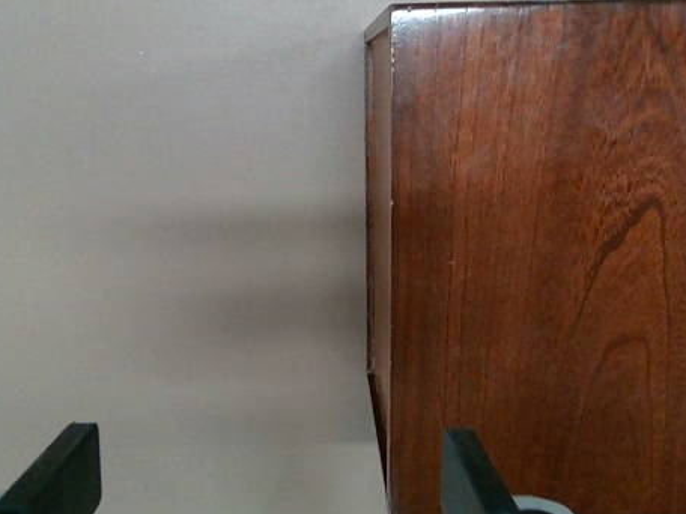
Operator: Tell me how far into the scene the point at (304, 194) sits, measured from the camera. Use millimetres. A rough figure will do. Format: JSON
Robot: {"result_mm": 543}
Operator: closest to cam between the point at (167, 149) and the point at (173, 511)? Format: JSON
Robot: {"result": "point at (167, 149)"}
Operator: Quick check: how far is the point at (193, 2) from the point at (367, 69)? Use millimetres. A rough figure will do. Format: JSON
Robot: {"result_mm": 164}
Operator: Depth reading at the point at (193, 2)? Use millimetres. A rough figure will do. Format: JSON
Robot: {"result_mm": 489}
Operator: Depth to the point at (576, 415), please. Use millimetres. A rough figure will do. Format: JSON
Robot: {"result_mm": 386}
